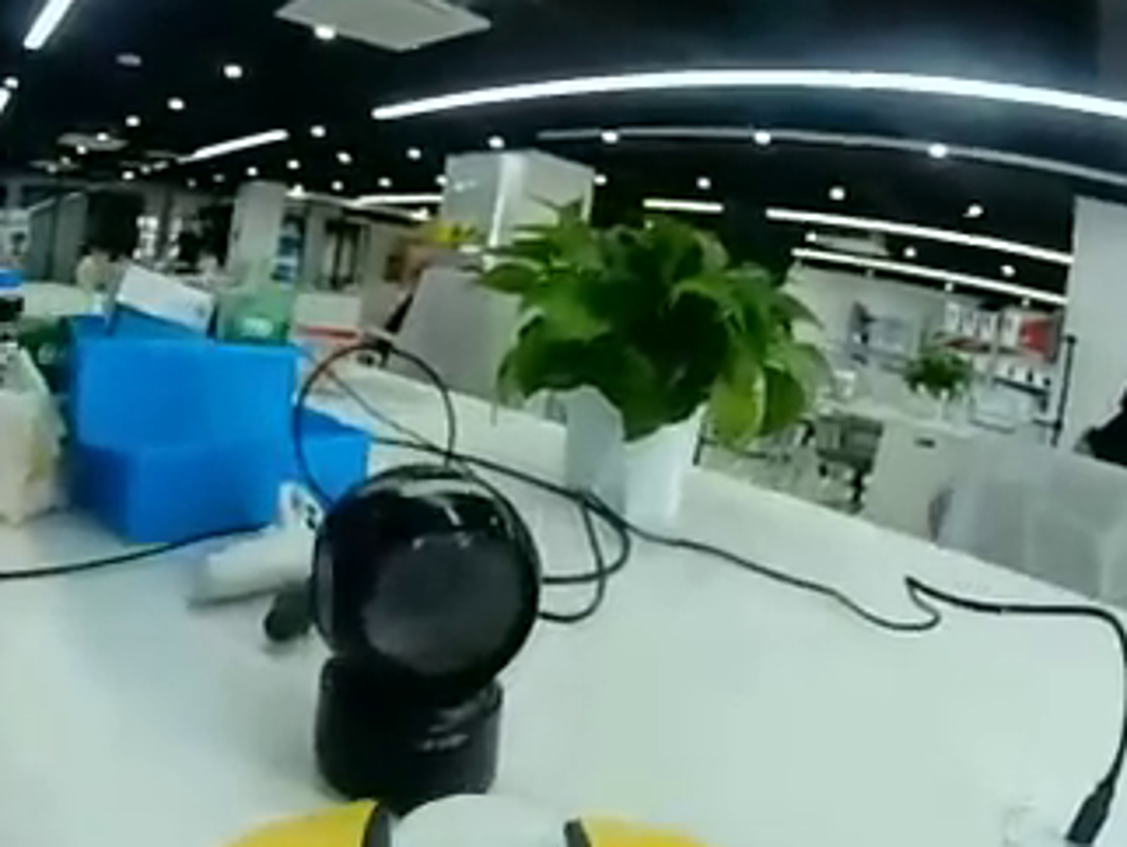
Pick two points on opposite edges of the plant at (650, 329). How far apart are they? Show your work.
Actual size ≈ 34.1 cm
Edge pixels: (493, 265), (811, 394)
Size in pixels = √((811 - 493)² + (394 - 265)²) = 343 px
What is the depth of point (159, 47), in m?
4.523
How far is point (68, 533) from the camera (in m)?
0.481
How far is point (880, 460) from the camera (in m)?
2.776
